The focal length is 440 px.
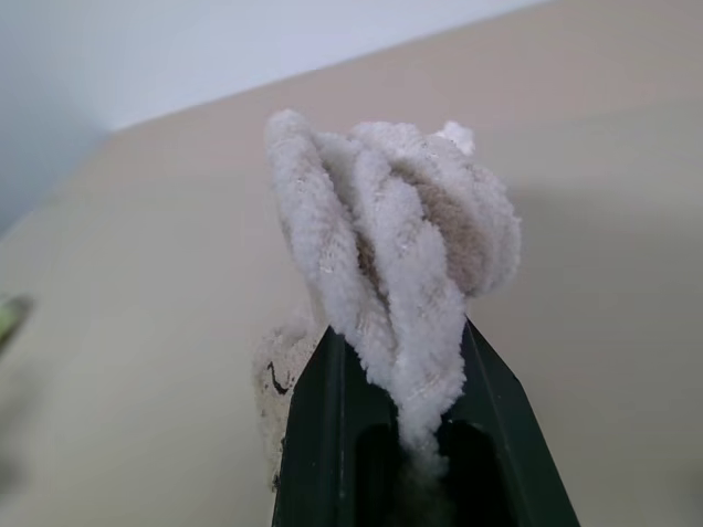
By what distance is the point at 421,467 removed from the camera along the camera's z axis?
6.1 centimetres

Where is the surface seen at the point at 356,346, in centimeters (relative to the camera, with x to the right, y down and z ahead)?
(0.1, 1.2, 6.4)

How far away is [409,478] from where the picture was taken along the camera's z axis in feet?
0.203

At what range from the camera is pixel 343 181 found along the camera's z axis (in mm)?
78

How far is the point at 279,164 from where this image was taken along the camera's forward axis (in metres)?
0.077

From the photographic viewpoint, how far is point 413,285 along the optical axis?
6.3cm

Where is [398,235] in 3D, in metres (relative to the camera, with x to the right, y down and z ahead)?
(0.007, -0.004, 0.065)

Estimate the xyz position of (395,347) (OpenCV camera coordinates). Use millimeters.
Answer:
(6, 12, 63)

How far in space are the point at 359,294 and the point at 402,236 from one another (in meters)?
0.011

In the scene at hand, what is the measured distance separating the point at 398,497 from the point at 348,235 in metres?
0.039

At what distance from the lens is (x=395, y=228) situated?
6.6 centimetres

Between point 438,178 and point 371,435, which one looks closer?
point 371,435

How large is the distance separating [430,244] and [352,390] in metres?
0.024

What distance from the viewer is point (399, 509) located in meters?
0.062

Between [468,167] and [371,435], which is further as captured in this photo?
[468,167]

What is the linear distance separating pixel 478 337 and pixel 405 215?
2.2 cm

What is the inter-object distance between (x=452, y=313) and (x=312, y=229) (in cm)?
2.4

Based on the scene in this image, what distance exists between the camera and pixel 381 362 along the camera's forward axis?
2.45 inches

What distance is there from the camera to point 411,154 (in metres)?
0.087
